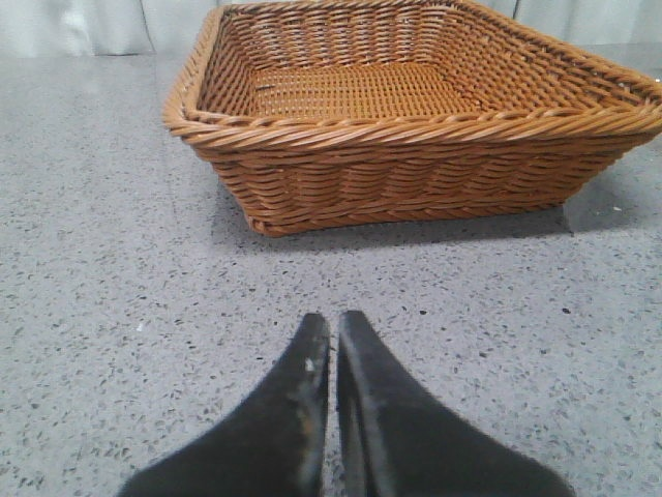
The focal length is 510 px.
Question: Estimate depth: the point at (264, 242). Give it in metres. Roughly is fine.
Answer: approximately 0.25 m

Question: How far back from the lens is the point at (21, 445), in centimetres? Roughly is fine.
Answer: approximately 16 cm

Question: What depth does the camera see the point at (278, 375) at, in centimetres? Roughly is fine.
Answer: approximately 8 cm

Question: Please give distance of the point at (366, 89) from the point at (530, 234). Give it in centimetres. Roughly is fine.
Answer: approximately 23 cm

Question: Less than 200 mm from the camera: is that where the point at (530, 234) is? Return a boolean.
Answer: false

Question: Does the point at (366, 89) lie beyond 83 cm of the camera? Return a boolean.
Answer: false

